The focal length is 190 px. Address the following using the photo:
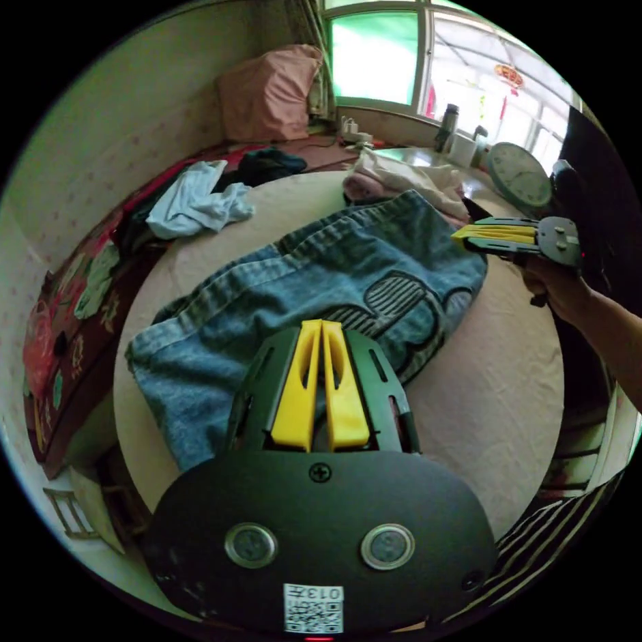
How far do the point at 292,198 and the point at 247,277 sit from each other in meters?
0.325

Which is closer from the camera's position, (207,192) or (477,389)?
(477,389)

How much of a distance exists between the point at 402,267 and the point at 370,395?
21.5cm

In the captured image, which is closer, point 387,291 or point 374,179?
point 387,291

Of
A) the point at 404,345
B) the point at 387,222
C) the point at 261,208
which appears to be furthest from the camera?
the point at 261,208

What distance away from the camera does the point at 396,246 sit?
0.941 feet

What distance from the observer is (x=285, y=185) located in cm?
47.4

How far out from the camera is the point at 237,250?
35.5 cm

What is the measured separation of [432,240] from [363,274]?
0.163m

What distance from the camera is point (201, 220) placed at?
36.5cm

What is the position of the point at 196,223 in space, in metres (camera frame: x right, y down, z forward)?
(-0.291, -0.230, 0.360)

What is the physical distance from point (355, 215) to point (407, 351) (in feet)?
0.799

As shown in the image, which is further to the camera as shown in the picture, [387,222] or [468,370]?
[387,222]

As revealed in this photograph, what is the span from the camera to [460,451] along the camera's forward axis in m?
0.184

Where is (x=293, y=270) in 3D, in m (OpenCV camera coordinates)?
(-0.040, -0.073, 0.270)

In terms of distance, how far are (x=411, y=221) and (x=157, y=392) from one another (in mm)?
455

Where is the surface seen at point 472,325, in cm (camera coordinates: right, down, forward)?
(25.7, 0.6, 26.5)

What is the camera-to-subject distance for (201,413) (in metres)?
0.169

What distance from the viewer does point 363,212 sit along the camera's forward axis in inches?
11.82

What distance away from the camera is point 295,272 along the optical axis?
0.884 ft

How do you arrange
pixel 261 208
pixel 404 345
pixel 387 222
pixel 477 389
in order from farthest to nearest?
1. pixel 261 208
2. pixel 387 222
3. pixel 477 389
4. pixel 404 345

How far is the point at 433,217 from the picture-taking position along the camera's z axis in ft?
0.965

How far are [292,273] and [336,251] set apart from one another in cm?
7.6
